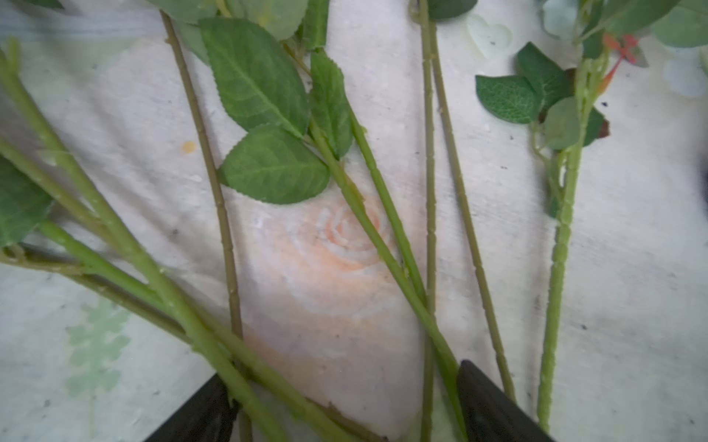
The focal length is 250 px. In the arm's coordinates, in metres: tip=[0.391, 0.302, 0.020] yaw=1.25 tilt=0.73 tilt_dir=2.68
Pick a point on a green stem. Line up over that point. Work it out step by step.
Green stem: pixel (455, 168)
Where the gripper would land: (345, 364)
Offset right in the image ≈ 0.060 m
Offset up in the image ≈ 0.090 m
Image right, in the arm's axes = (cos(yaw), sin(yaw)) = (cos(1.25), sin(1.25)) = (0.315, 0.949)
Image up, in the arm's axes = (-sin(yaw), cos(yaw)) = (-0.949, 0.315)
Move = offset right · image right + offset up · image up = 0.060 · (0.315, 0.949) + 0.090 · (-0.949, 0.315) = (-0.067, 0.085) m
Target = tip + move = (0.391, 0.302) + (-0.067, 0.085) = (0.324, 0.387) m
Distance to move = √((-0.067)² + 0.085²) = 0.108 m
Lined up to begin with (within 0.02 m)? 0.108 ≥ 0.02, so no
